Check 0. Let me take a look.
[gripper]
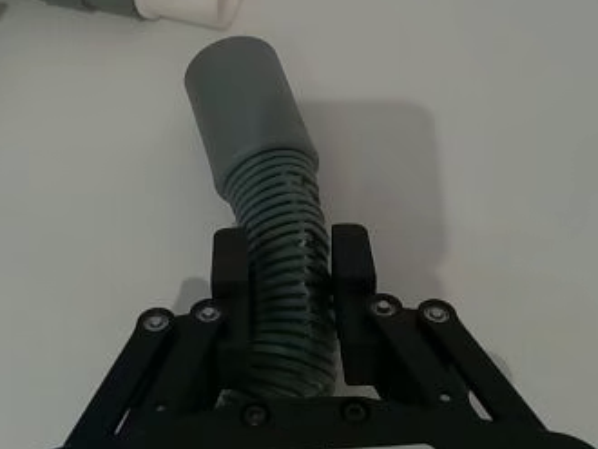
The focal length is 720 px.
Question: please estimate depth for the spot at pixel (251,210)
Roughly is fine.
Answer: 7 inches

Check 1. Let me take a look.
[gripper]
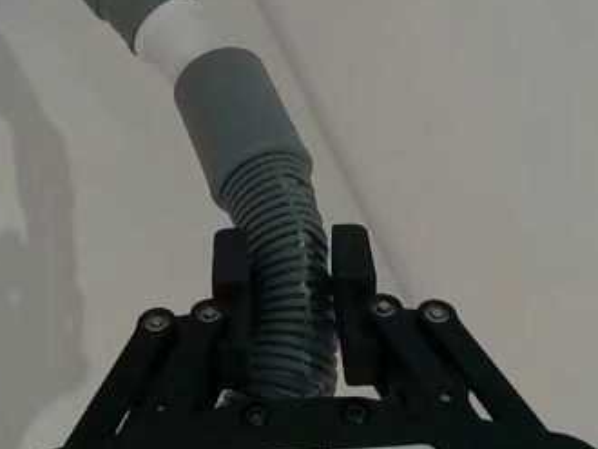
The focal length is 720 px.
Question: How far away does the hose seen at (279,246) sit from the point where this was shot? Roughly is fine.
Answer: 7 inches

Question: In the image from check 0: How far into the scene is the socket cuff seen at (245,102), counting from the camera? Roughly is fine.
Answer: 7 inches

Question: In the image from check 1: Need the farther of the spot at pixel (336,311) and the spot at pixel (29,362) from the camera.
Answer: the spot at pixel (29,362)

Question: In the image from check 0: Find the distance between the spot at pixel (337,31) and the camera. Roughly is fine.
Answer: 8 inches

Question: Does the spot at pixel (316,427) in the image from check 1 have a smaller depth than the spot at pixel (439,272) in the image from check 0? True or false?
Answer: true

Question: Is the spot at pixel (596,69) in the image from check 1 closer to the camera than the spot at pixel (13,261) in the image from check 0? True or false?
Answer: false

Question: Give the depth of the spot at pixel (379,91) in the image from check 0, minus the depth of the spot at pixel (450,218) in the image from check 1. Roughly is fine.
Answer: -15 inches

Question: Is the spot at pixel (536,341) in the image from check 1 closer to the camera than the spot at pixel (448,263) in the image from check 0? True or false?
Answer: false

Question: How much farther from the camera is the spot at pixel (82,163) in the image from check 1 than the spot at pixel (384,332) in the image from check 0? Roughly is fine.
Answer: 7 inches

